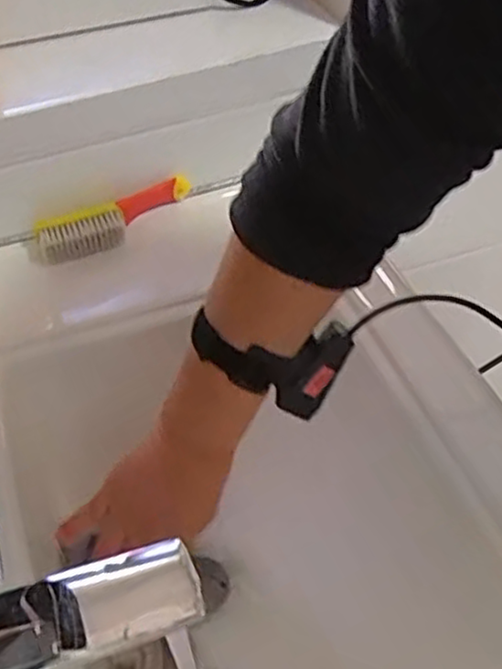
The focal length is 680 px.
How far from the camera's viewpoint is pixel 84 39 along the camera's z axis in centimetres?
62.0

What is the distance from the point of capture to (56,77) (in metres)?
0.628

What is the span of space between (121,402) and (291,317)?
0.725 feet

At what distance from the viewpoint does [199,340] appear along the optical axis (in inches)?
18.10

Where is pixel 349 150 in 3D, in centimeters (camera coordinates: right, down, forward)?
(4.6, -8.9, 33.0)

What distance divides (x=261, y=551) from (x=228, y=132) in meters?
0.367

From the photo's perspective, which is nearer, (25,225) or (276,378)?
(276,378)

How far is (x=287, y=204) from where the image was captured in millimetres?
352

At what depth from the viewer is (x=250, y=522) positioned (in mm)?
570

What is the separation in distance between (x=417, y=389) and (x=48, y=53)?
0.449 metres

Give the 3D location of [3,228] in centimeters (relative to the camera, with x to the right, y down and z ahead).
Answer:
(-23.3, -10.0, 61.2)

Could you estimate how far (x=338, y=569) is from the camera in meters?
0.566

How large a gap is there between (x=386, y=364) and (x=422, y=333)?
0.124 feet

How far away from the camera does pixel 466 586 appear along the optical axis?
1.806ft

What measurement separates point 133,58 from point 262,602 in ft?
1.636

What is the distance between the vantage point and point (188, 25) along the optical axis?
637 millimetres

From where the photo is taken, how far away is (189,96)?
59.2 cm

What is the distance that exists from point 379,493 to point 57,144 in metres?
0.396

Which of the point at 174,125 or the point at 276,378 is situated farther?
the point at 174,125

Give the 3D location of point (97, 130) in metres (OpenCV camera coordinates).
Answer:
(-0.137, -0.182, 0.581)
